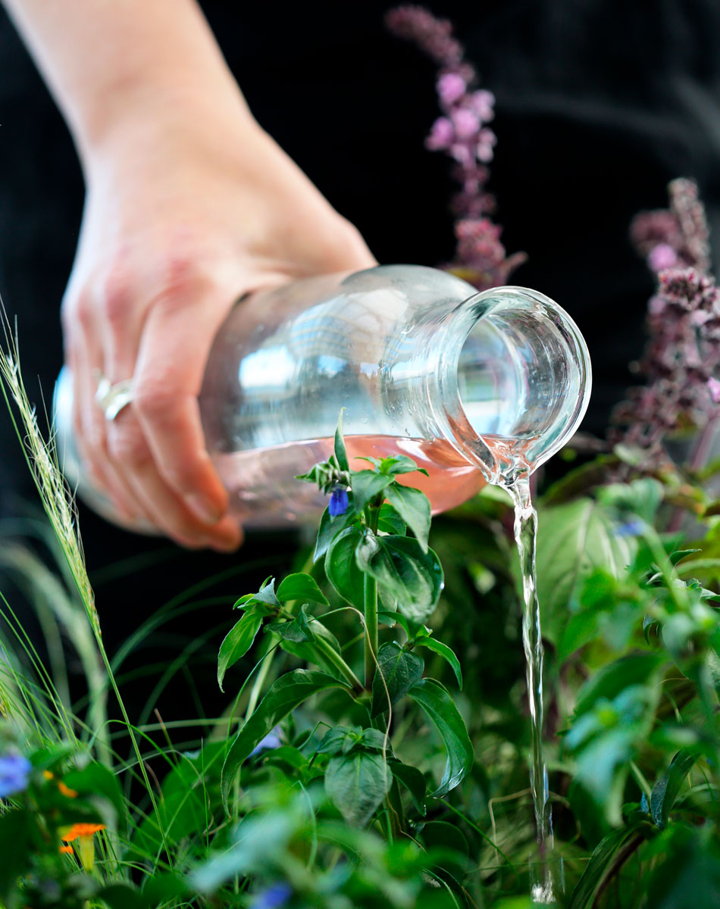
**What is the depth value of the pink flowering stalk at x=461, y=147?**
Approx. 595 mm

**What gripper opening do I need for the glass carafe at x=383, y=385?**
Approx. 92 mm

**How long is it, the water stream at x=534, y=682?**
Approx. 135 mm

